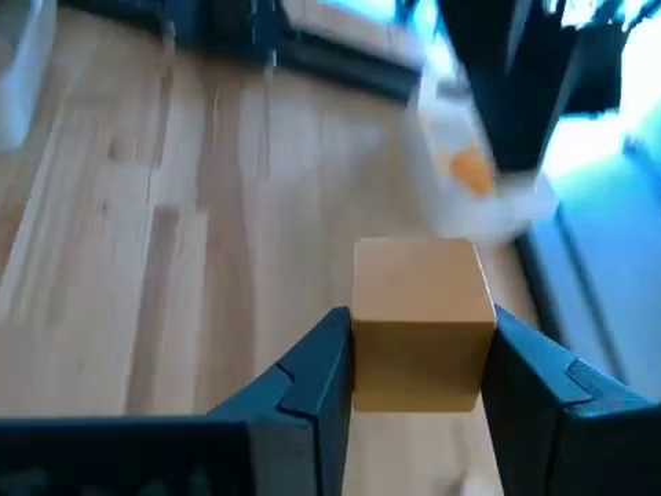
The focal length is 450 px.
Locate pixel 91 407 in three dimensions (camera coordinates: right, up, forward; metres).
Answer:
(-0.156, -0.104, 0.306)

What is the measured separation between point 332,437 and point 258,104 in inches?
18.54

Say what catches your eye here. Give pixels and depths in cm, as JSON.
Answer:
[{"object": "tan cube", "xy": [422, 324], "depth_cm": 8.8}]

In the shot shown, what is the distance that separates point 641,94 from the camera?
3.25 metres

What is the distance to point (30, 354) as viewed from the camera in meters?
0.31

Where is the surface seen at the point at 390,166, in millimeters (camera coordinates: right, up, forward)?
(73, 99, 534)

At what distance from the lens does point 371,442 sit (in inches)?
14.16

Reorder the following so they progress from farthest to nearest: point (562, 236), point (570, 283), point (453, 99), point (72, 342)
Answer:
point (562, 236)
point (570, 283)
point (453, 99)
point (72, 342)

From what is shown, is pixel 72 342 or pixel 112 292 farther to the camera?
pixel 112 292

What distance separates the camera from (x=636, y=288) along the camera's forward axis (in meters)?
2.03

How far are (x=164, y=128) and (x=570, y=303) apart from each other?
1824mm

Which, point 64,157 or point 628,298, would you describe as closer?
point 64,157

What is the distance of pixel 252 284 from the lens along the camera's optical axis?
392 millimetres

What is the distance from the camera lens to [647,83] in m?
3.41

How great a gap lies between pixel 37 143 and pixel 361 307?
0.39 metres

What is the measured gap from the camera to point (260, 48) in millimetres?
510

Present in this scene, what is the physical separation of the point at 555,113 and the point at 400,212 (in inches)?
12.69

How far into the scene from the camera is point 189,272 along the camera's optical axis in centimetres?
37.7
